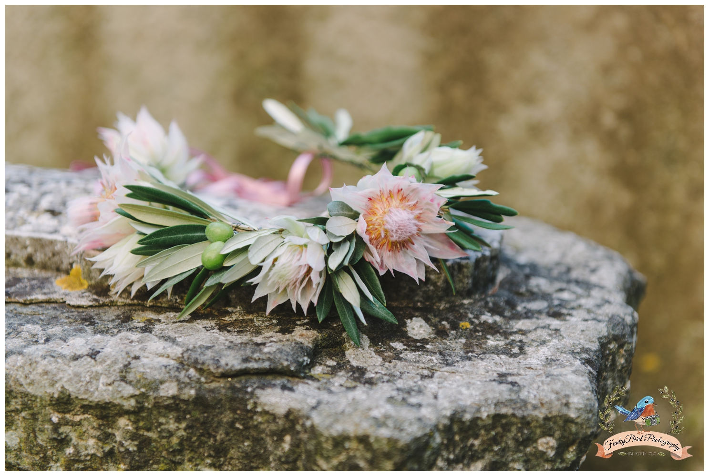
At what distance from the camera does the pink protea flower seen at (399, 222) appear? Somewhere near 0.306 m.
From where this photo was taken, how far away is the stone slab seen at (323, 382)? Somewhere near 0.295 m.
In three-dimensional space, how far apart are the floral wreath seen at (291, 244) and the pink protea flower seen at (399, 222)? My estimate is 0.054 m.
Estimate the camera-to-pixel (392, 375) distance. Looks like 0.300 m.
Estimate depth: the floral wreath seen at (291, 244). Looks like 0.303 m.
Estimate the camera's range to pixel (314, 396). About 0.284 m.
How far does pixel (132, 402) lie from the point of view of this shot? It's 0.295 m away.
